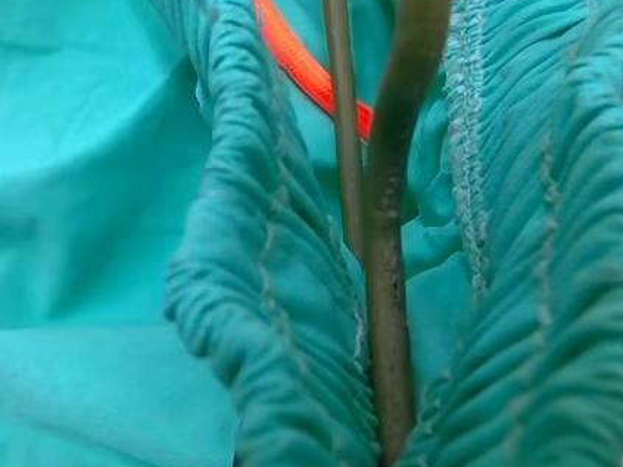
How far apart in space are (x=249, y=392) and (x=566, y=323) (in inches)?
1.46

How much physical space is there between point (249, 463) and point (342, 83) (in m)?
0.066

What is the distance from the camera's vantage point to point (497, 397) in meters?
0.067

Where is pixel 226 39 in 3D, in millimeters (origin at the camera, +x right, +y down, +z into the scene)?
(-11, -26, 77)

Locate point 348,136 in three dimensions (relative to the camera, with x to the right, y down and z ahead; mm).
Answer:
(6, -16, 97)

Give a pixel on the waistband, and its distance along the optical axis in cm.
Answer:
(544,254), 7.3 cm

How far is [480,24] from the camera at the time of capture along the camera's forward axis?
0.330ft

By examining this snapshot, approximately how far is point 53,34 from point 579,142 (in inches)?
5.00

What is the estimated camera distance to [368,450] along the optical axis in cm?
7.2

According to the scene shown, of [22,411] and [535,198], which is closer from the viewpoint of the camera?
[535,198]

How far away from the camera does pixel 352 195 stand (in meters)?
0.093

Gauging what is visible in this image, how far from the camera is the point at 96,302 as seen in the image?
127 millimetres

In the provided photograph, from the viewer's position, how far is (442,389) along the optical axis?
2.93 inches

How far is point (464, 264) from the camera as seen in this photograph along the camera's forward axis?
3.49 inches

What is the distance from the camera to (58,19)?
0.474ft

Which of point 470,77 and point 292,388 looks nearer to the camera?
point 292,388

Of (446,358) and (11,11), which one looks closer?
(446,358)
